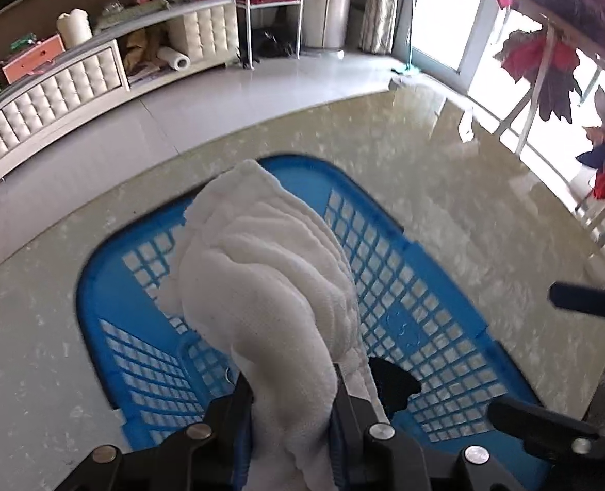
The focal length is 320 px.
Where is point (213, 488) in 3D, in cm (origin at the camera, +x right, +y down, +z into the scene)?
(-2.0, 5.5, 5.4)

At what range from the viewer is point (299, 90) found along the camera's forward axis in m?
1.317

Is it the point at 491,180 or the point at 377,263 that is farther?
the point at 491,180

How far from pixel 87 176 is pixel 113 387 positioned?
1137 mm

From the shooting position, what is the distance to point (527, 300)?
30.7 centimetres

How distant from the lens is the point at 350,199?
0.183m

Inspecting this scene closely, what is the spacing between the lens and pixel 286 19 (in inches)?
56.43

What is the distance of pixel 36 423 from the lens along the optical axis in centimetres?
18.3

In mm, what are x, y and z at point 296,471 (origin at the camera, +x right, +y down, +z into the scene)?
(-1, 76, 88)

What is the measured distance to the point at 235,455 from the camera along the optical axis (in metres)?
0.063

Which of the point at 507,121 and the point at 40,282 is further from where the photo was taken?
the point at 507,121

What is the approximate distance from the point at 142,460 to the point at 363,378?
85 mm

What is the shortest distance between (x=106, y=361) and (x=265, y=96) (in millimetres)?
1356

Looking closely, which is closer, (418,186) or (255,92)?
(418,186)

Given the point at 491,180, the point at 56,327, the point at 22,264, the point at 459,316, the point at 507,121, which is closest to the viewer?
the point at 459,316

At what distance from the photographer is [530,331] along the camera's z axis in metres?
0.284

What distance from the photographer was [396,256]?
16.9 cm

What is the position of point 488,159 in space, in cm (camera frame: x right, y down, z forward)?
(31.1, -15.5, 45.4)

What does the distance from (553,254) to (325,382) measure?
1.454 feet

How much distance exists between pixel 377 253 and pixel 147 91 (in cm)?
154.8

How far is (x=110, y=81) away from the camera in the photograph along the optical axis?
41.34 inches

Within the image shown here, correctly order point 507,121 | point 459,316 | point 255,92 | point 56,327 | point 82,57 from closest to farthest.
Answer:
point 459,316 < point 56,327 < point 507,121 < point 82,57 < point 255,92

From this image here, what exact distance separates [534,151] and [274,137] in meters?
1.659
